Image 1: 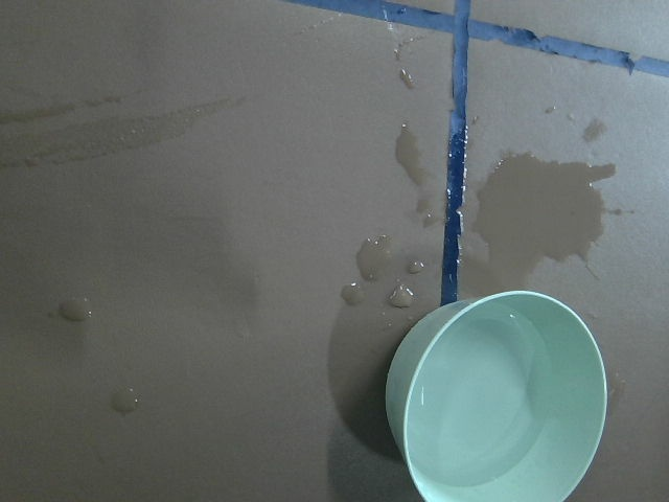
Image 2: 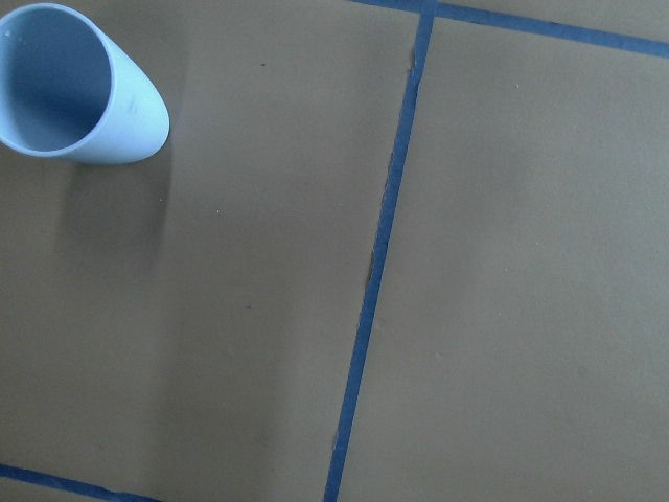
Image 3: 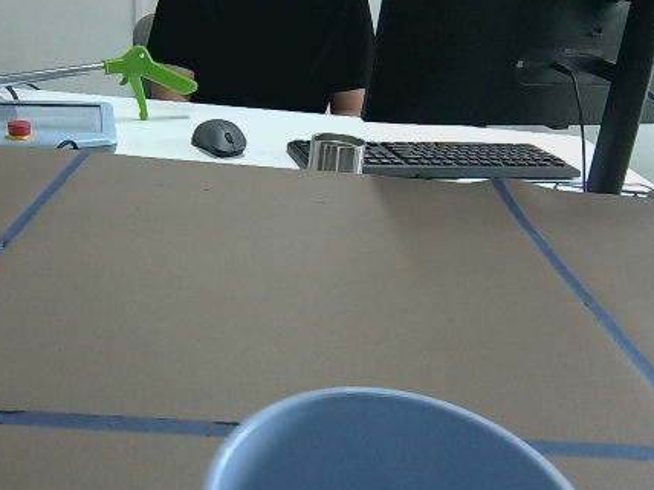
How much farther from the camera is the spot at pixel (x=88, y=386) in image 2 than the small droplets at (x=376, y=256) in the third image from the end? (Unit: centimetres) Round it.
10 centimeters
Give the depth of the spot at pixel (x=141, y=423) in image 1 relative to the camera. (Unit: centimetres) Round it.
22 centimeters
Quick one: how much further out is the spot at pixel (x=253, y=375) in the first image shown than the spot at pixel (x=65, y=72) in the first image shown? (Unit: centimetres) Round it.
3 centimeters
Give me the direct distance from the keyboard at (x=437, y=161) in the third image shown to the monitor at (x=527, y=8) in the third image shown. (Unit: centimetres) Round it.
34 centimeters
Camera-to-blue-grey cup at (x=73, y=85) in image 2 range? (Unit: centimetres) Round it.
32 centimeters
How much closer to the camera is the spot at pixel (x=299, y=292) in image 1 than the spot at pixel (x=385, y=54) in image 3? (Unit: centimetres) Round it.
48 centimeters
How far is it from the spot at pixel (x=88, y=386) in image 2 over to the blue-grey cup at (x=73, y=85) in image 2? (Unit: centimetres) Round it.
22 centimeters
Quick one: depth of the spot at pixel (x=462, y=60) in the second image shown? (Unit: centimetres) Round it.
34 centimeters
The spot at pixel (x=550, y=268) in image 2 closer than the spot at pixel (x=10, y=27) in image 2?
no
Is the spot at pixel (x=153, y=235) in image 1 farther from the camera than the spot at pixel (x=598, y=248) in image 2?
no
